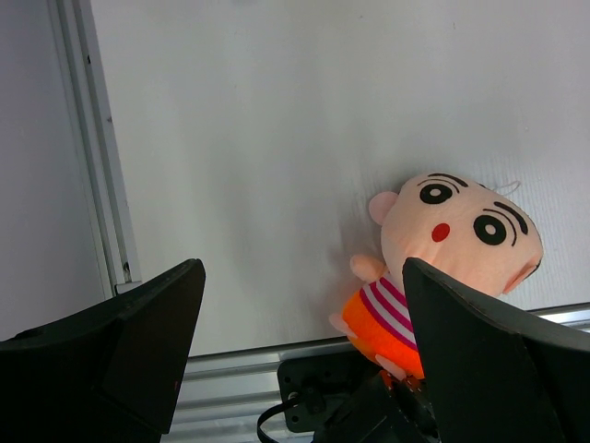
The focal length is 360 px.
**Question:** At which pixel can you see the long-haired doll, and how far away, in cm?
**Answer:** Not in frame

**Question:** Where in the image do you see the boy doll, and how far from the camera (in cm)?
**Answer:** (442, 258), 25.5 cm

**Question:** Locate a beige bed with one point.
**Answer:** Not found

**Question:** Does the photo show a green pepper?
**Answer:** No

